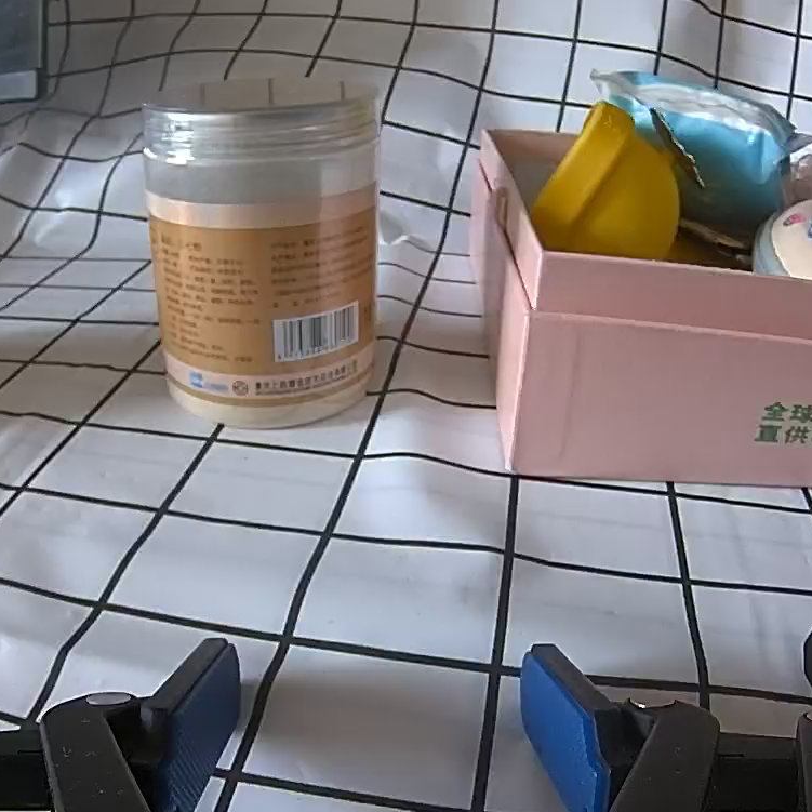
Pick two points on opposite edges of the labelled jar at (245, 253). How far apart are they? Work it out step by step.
True size ≈ 6.7 cm
Endpoints: (152, 253), (375, 253)
Apparent size = 375 - 152 = 223 px
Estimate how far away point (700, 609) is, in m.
0.187
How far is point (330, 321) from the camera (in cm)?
23.9
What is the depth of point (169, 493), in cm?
22.3
